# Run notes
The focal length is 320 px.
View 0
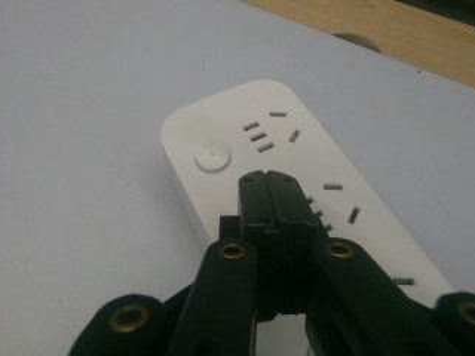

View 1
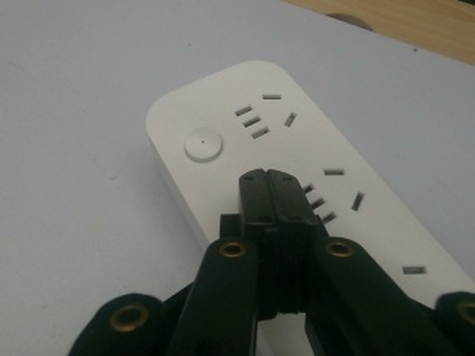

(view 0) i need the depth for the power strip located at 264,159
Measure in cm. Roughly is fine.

I'd estimate 13 centimeters.

